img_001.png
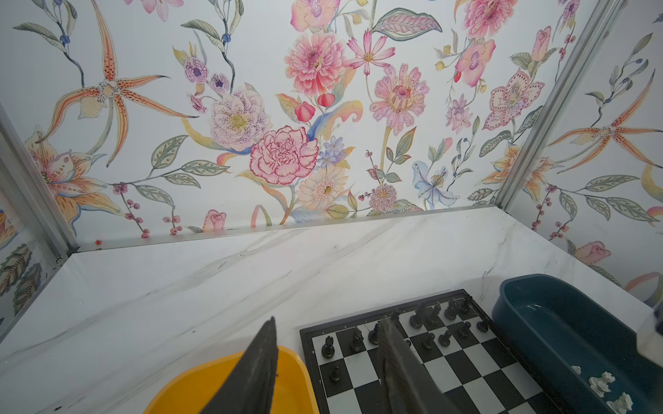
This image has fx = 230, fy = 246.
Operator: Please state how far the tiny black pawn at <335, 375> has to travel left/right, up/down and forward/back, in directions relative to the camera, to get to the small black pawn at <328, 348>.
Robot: left by 0.9 cm, up by 1.9 cm, forward by 2.3 cm
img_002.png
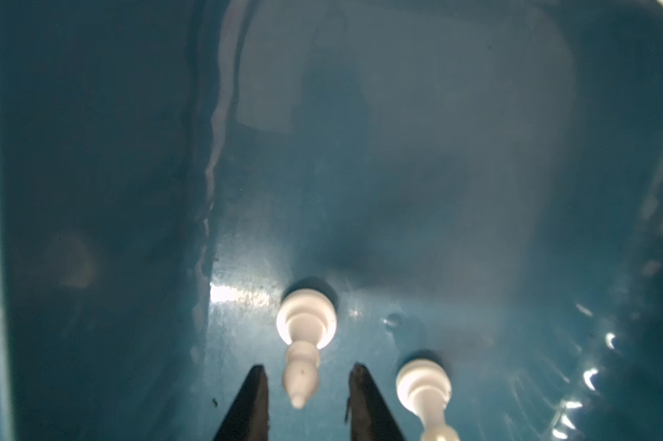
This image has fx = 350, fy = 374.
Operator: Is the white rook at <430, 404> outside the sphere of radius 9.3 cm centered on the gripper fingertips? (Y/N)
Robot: N
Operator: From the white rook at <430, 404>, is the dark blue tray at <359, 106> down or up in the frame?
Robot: up
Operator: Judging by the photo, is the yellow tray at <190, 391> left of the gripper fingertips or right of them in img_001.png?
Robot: left
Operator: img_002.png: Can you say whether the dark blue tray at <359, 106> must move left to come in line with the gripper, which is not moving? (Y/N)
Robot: Y
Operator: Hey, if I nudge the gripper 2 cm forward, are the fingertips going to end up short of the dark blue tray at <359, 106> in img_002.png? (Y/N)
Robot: Y
